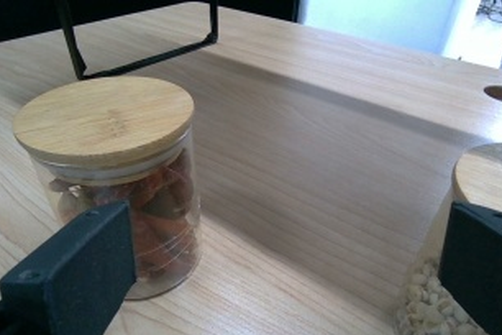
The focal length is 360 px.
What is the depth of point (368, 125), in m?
0.315
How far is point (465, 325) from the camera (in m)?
0.124
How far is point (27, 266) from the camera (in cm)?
6.2
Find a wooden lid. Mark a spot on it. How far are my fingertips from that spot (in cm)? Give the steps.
Where the fingertips would meet: at (283, 217), depth: about 11.2 cm
Wooden lid: at (102, 122), depth: about 13.2 cm
Ahead = object depth - fingertip depth = 13.2 - 11.2 = 2.0 cm
Right of the fingertips: about -6.6 cm
Down from the fingertips: about -3.4 cm
Total distance = sqrt(ahead^2 + right^2 + down^2) = sqrt(2.0^2 + (-6.6)^2 + (-3.4)^2) = 7.7 cm
